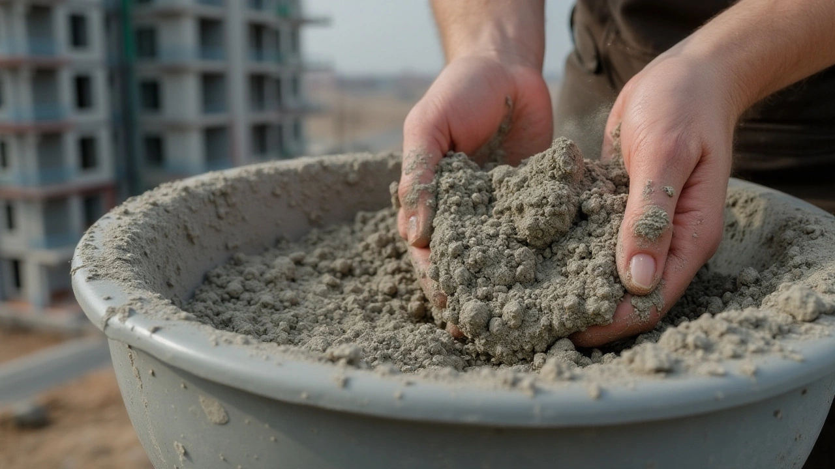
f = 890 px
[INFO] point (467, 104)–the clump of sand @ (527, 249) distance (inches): 6
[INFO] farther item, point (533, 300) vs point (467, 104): point (467, 104)
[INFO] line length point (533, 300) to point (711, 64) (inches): 7
